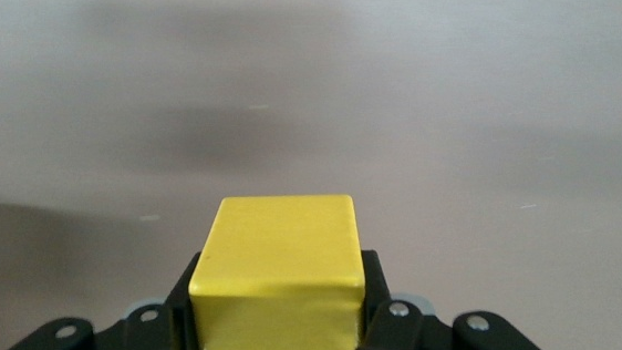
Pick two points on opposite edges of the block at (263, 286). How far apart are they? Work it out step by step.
Real span: about 5.1 cm
Edges: (189, 286), (363, 286)
Apparent span = 363 - 189 = 174 px
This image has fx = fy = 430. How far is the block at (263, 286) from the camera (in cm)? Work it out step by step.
Depth = focal length * real span / apparent span = 430 * 5.1 / 174 = 12.6 cm
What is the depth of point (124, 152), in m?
0.393
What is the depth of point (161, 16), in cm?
36.3
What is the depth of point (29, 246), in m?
0.421
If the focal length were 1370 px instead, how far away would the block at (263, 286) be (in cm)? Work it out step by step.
Depth = focal length * real span / apparent span = 1370 * 5.1 / 174 = 40.2 cm
